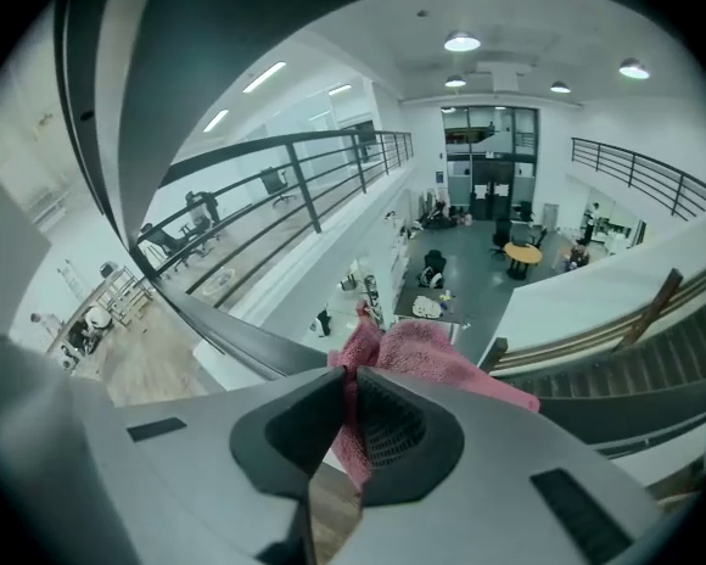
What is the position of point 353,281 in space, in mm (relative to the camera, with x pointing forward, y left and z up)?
(5625, -18, 20)

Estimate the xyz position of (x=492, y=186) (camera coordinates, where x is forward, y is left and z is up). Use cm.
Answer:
(585.8, -561.0, 384.4)

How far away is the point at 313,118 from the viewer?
12.441 ft

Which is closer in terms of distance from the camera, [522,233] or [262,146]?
[262,146]

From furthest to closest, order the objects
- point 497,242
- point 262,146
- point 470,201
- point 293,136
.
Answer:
1. point 470,201
2. point 497,242
3. point 293,136
4. point 262,146

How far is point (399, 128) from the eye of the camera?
4845mm

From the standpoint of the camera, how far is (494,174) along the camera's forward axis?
553.2cm

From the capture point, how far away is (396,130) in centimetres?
450.7

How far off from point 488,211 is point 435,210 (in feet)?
8.318

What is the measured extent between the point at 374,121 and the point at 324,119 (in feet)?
4.314

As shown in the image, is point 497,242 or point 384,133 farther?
point 497,242

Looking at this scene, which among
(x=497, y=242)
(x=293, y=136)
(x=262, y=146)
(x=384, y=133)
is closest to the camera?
(x=262, y=146)

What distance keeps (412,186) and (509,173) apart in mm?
4036

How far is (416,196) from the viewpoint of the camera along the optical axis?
7.152 meters

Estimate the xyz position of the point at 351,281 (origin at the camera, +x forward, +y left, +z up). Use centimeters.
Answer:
(563.4, 5.6, 2.0)

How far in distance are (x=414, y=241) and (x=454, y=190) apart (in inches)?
117.00

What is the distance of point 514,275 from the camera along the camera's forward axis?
13.875 ft

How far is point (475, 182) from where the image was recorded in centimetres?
606.5

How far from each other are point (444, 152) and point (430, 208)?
7.545 ft

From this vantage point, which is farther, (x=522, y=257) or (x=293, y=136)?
(x=522, y=257)

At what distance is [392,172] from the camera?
3757 millimetres

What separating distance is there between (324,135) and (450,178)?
6977 mm

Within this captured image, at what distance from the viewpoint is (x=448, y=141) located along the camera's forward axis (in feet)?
18.183
